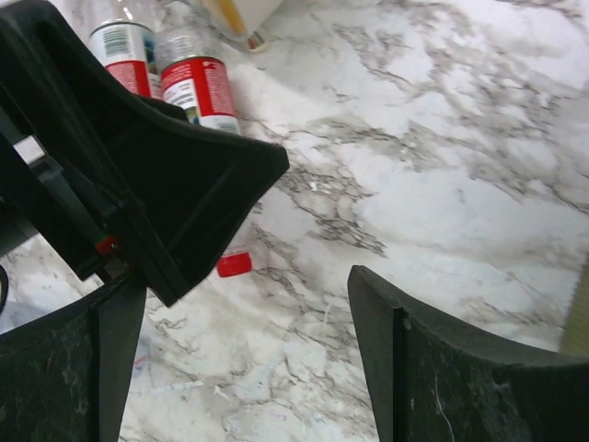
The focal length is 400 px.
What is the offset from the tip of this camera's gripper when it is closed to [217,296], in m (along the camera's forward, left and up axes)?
(0.246, 0.060, -0.056)

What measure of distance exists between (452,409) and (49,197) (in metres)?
0.128

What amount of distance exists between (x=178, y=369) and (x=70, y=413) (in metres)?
0.341

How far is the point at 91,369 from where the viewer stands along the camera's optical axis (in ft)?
0.312

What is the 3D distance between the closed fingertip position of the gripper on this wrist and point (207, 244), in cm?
2.1

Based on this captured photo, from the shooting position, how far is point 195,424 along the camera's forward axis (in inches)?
15.53

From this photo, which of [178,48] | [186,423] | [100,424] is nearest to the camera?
[100,424]

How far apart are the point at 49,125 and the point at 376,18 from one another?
0.345 m

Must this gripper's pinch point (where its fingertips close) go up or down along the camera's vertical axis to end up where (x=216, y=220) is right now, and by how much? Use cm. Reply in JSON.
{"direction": "up", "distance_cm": 2.0}

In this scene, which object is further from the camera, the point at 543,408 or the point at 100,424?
the point at 100,424

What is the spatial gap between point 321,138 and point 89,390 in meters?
0.320

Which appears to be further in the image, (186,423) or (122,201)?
(186,423)

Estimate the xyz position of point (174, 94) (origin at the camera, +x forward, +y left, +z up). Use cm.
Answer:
(34.1, 10.5, 11.0)

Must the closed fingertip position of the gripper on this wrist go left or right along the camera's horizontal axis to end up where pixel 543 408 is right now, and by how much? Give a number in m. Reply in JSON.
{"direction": "right", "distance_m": 0.050}

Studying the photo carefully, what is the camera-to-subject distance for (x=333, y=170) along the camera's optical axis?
1.239 ft

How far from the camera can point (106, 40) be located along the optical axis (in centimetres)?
35.7

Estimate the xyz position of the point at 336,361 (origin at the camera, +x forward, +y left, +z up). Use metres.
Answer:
(0.372, -0.038, -0.130)

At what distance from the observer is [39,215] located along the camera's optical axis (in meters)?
0.125

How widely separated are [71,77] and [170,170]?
4.4 cm

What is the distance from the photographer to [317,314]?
0.376 metres

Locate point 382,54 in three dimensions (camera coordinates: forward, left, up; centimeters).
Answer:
(37.3, -8.0, 15.3)

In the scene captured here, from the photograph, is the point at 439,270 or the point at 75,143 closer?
the point at 75,143

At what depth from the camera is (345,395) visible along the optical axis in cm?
37.0

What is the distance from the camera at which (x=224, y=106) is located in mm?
347

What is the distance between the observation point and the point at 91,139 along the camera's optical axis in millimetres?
103

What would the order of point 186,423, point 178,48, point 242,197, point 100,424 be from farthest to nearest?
point 186,423
point 178,48
point 242,197
point 100,424
